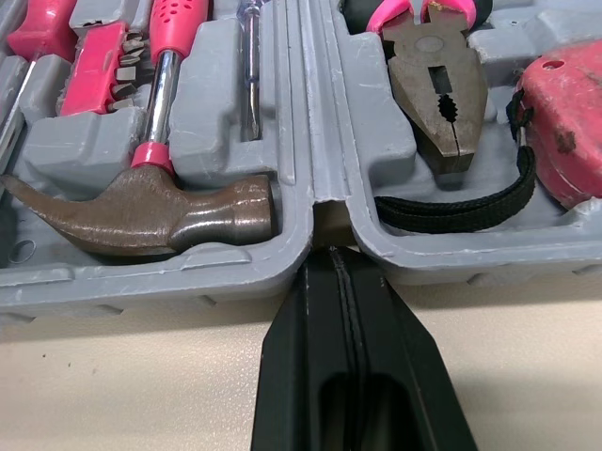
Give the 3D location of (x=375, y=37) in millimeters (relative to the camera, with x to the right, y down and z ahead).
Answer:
(23, -59, 116)

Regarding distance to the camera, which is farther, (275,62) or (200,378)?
(275,62)

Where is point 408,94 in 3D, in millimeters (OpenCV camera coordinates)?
(30, -37, 104)

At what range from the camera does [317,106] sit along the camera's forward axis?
0.338 feet

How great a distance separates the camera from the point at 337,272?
7.5 centimetres

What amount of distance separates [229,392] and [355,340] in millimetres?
45

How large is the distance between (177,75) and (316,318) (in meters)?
0.100

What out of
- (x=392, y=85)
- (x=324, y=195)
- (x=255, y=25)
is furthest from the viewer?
(x=255, y=25)

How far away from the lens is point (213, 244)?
0.285 feet

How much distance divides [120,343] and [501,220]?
106 mm

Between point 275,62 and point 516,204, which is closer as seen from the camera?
point 516,204

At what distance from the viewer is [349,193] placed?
3.46 inches

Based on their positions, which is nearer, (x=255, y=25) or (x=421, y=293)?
(x=421, y=293)

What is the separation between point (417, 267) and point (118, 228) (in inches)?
2.85

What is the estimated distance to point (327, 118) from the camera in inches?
3.95

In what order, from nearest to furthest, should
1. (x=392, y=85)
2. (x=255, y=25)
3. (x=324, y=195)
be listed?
(x=324, y=195) < (x=392, y=85) < (x=255, y=25)

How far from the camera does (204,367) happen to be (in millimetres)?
94

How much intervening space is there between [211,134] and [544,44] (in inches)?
4.04

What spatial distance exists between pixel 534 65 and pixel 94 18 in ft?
0.523

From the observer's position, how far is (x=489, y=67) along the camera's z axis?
111mm

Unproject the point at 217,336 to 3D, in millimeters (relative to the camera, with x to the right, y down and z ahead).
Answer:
(-23, 31, 97)

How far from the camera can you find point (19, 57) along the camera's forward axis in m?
0.144

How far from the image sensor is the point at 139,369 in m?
0.096
